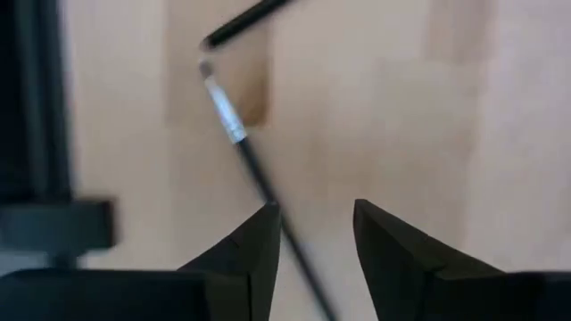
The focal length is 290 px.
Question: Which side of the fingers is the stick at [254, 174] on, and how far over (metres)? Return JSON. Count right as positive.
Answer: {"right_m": -0.025}

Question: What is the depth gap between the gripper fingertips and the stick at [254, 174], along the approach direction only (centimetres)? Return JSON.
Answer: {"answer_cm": 3.0}

